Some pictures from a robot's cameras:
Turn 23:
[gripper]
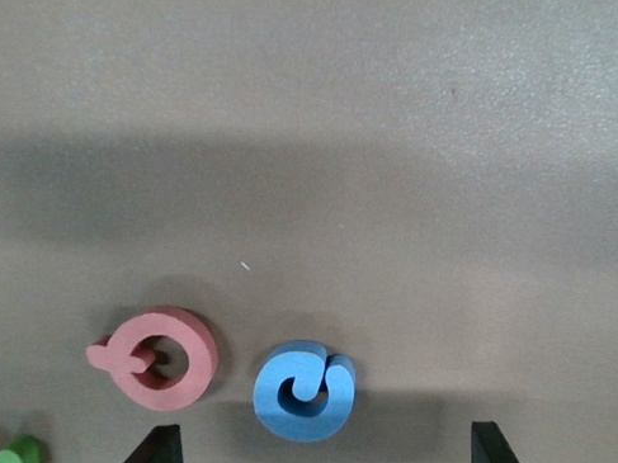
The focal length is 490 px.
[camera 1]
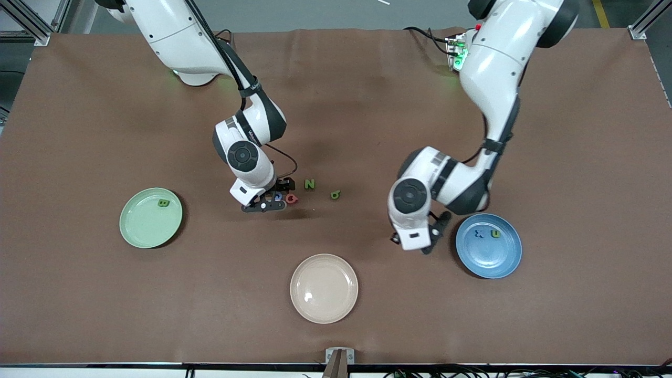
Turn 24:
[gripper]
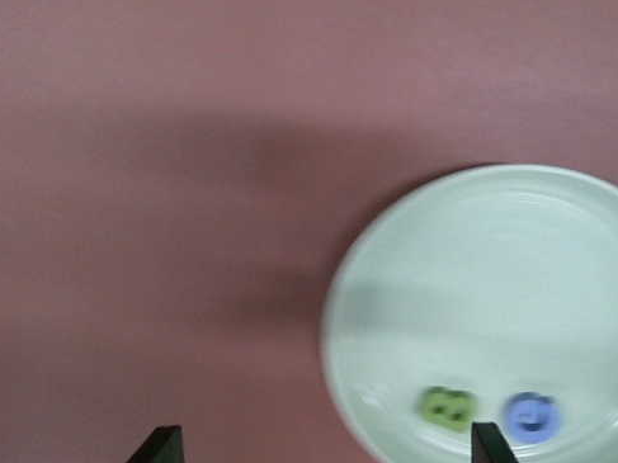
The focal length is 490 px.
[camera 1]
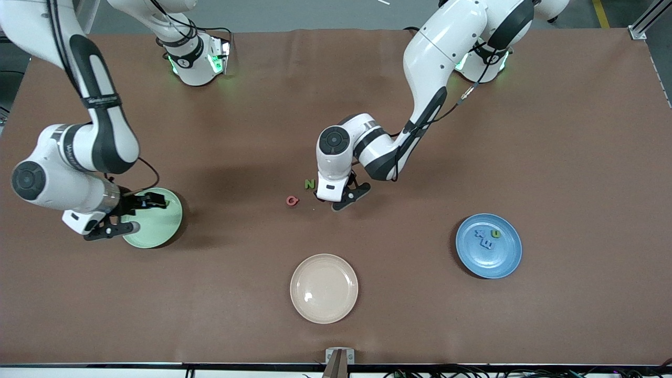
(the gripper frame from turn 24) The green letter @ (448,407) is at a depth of 29.0 centimetres.
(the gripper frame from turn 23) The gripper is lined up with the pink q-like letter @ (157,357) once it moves 5.4 centimetres left and 2.7 centimetres up.
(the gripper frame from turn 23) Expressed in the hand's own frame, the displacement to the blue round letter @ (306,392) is 0.6 centimetres left, 1.9 centimetres up and 1.2 centimetres back.
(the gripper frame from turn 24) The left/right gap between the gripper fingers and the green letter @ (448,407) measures 6.4 centimetres right.
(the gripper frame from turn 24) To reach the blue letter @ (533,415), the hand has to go right.
